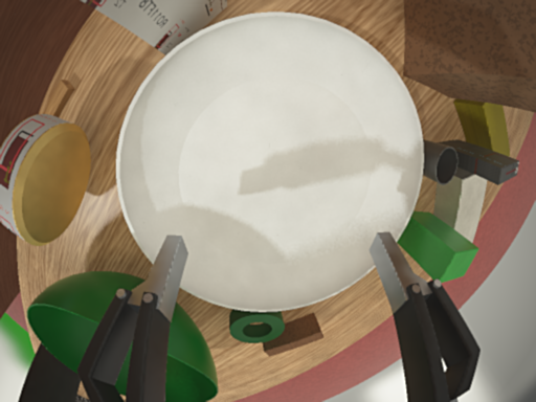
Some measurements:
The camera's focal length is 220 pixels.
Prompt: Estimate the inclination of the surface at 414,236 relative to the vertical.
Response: Around 0 degrees

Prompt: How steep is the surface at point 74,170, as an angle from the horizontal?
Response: Around 90 degrees

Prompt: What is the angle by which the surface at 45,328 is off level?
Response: Around 82 degrees

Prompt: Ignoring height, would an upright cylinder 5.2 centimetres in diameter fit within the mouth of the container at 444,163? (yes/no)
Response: No

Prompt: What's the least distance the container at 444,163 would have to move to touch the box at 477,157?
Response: Around 0.5 centimetres

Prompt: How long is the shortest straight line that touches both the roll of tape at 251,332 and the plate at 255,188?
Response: Around 1.9 centimetres

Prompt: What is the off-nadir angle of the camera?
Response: Around 25 degrees

